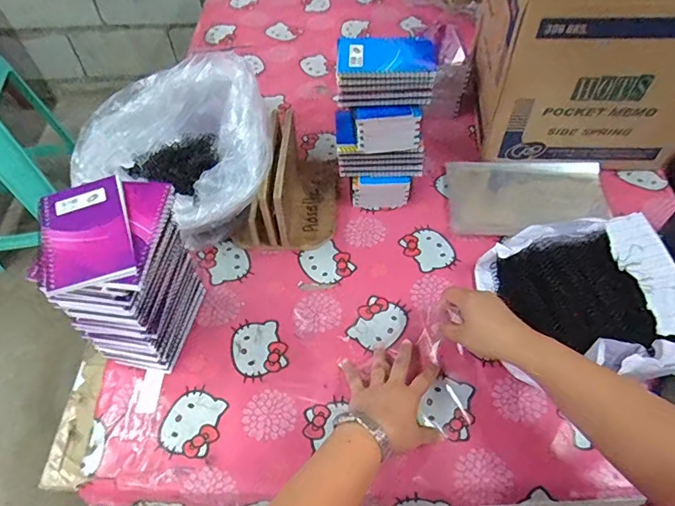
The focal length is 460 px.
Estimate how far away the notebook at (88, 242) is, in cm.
47.5
